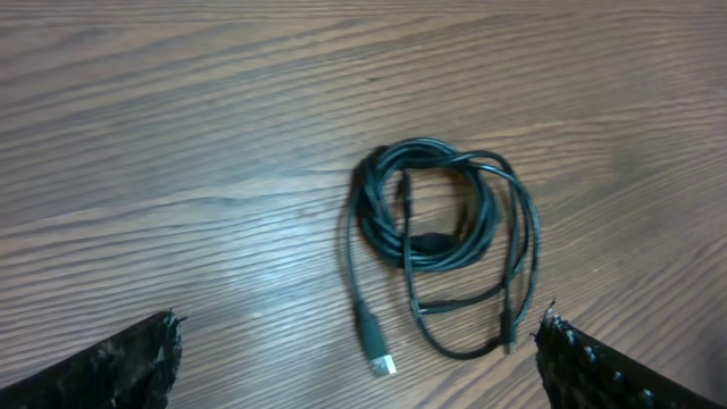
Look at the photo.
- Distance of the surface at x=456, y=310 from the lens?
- approximately 26.8 cm
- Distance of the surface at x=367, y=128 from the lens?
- approximately 28.3 cm
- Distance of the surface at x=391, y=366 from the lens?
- approximately 23.9 cm
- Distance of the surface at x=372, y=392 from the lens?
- approximately 23.4 cm
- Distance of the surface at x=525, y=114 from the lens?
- approximately 34.3 cm
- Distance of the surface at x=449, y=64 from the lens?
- approximately 32.8 cm
